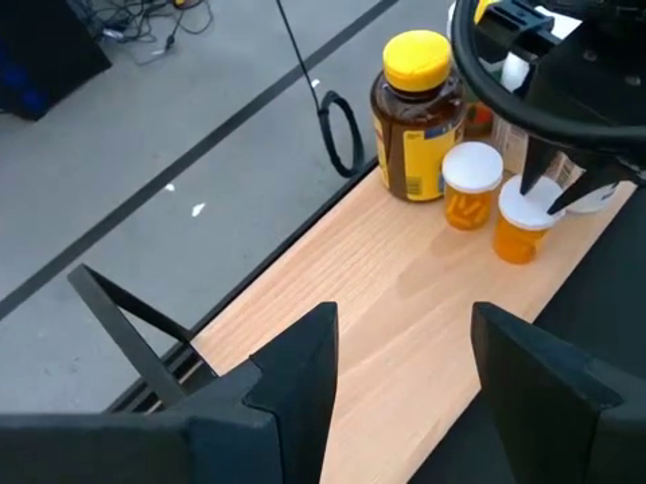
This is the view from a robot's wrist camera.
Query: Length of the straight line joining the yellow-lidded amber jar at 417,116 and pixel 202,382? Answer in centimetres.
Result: 28.3 centimeters
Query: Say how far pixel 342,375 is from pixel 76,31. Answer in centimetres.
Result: 226.4 centimeters
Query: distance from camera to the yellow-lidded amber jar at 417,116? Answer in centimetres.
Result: 30.9 centimeters
